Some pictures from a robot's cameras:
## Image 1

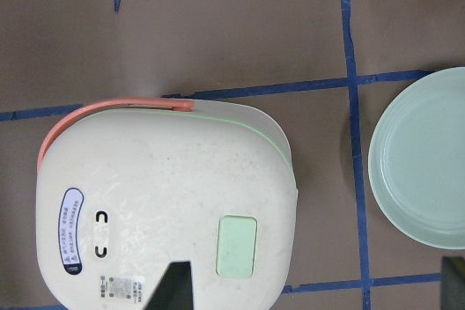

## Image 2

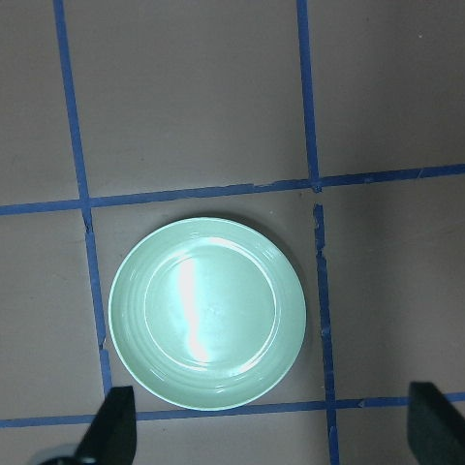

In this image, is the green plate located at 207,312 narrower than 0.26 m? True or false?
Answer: true
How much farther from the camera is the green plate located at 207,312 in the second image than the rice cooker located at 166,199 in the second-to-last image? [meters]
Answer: 0.201 m
